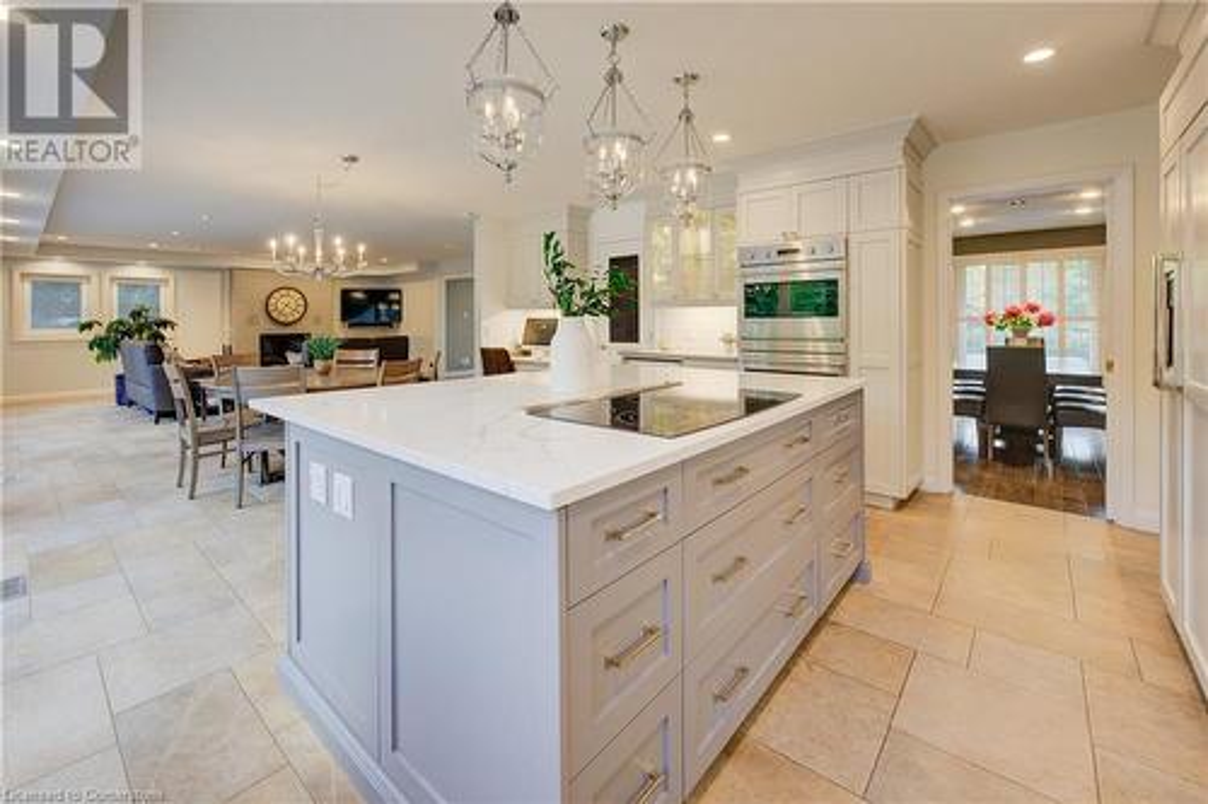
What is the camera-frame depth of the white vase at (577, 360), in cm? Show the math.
Opposite edges: (575, 316), (573, 395)
True span parallel to the image plane ≈ 30.3 cm
Span in pixels = √((575 - 573)² + (395 - 316)²) = 79 px
Focal length ≈ 580 px
Distance = focal length × true span / span in pixels = 580 × 30.3 / 79 = 222.5 cm
